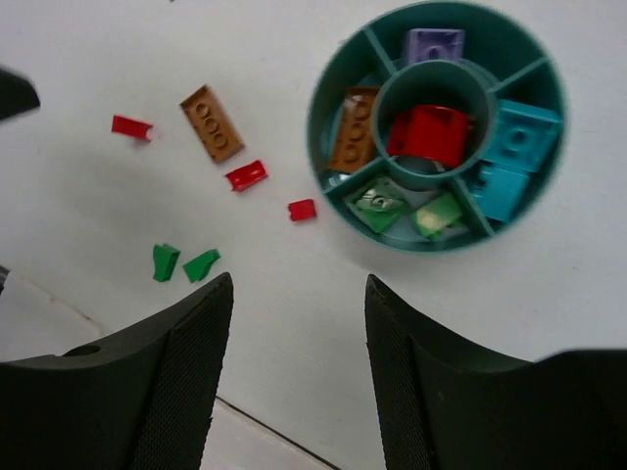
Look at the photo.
**Turn the image upside down: which of the small red lego at [249, 175] or the purple brick at [427, 44] would now appear higher?**
the small red lego

**If the purple brick at [427, 44] is tapped gently on its left side as the camera sees it, so it shifts a bit, are the small red lego at [249, 175] and the purple brick at [427, 44] further apart or closer together afterwards?**
further apart

**From the camera's view, which of left or right makes the statement 'the orange lego at [203, 110] lies to the ___ of the purple brick at [427, 44]' true?**
left

**From the camera's perspective, should a hand pushing the small red lego at [249, 175] sideways toward the gripper start on its left or right side?**
left

